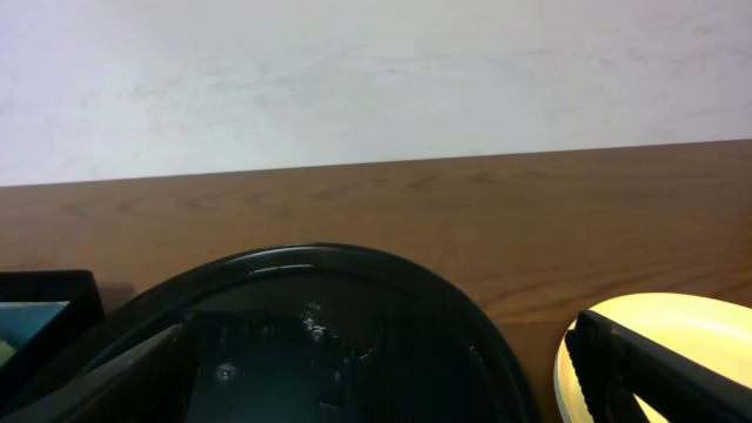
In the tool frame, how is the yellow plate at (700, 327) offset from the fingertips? right: 234 mm, down: 118 mm, forward: 141 mm
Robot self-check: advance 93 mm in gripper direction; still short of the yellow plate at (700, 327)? yes
